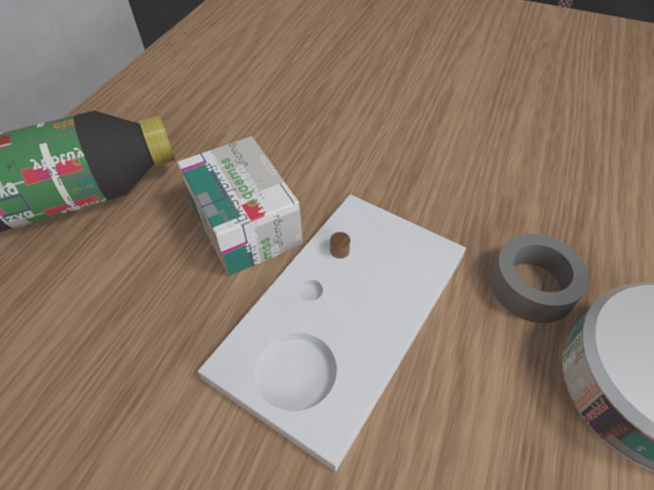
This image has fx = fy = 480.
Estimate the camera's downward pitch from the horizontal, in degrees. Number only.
52

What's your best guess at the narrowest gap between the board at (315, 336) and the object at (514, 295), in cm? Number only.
2

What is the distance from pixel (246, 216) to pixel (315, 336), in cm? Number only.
7

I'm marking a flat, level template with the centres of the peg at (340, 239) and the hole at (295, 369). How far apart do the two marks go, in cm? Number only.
8

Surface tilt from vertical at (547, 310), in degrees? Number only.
1

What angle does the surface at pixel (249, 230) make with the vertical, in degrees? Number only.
0

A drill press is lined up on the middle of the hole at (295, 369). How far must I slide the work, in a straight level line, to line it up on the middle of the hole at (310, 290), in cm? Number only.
5

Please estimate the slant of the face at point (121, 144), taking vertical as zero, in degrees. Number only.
37

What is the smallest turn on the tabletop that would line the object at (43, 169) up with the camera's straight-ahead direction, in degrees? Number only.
67

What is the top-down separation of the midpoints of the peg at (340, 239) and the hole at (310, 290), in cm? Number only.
3

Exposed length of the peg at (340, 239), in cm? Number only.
1

